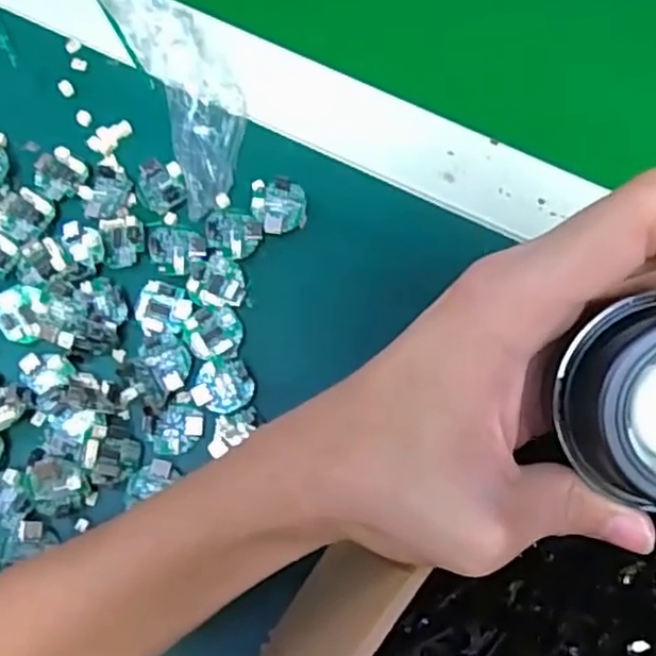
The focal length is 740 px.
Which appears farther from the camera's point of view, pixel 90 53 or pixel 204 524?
pixel 90 53

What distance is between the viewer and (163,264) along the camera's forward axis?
32.2cm

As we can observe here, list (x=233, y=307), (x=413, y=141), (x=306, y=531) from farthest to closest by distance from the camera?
(x=413, y=141) → (x=233, y=307) → (x=306, y=531)

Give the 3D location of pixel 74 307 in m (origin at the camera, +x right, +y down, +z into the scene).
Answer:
(-0.105, -0.008, 0.308)

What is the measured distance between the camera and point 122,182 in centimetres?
33.7

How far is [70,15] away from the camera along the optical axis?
0.371 meters

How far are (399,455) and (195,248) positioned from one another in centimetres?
17.0

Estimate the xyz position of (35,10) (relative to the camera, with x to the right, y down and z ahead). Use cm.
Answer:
(-14.2, -15.3, 37.5)

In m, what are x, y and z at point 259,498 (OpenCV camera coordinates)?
(-0.019, 0.048, 0.203)

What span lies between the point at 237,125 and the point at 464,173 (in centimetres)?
10.6

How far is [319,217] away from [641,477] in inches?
8.10

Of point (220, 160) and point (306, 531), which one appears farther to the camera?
point (220, 160)

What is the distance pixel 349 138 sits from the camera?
1.163 feet

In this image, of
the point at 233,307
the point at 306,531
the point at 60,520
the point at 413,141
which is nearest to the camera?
the point at 306,531

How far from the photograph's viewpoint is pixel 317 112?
1.180 ft

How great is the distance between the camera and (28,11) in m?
0.375

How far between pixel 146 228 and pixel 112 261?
0.82 inches

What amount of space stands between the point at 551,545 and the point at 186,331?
0.169 metres

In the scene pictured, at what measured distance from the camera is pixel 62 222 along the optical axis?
0.329m

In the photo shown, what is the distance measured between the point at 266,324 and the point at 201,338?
0.029 metres

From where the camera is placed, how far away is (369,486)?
0.631 ft

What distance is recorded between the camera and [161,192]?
334 mm

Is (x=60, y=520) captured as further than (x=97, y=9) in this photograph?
No
